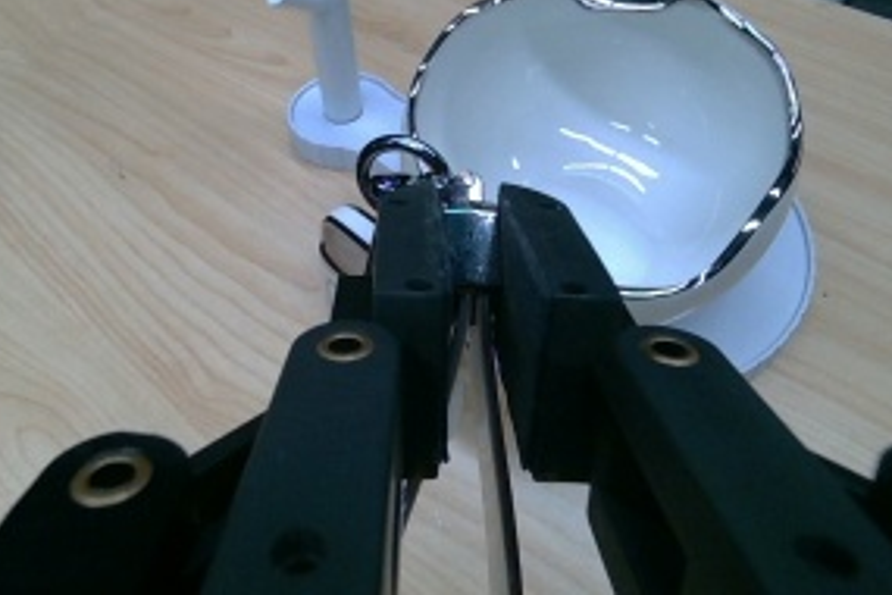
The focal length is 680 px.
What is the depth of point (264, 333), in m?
0.29
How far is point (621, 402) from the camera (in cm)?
7.0
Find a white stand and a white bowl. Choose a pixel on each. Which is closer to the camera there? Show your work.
White stand: pixel (345, 108), depth ≈ 34.2 cm
White bowl: pixel (605, 89), depth ≈ 28.4 cm
Depths: 28.4 < 34.2
Closer: white bowl
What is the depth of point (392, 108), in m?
0.35
